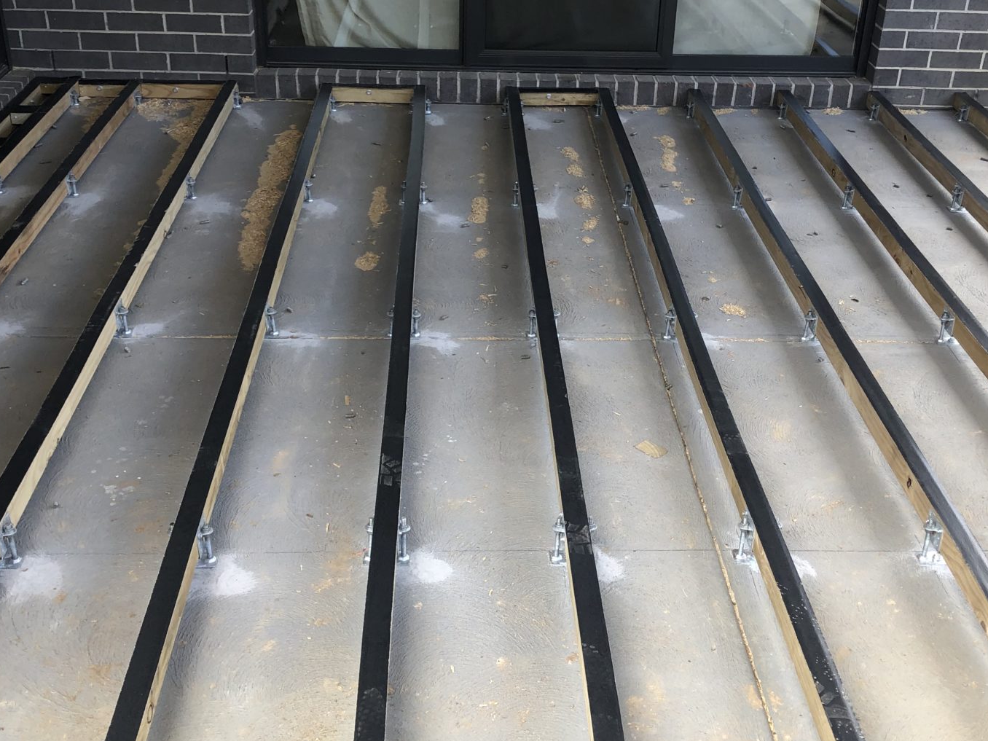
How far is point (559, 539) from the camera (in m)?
2.505
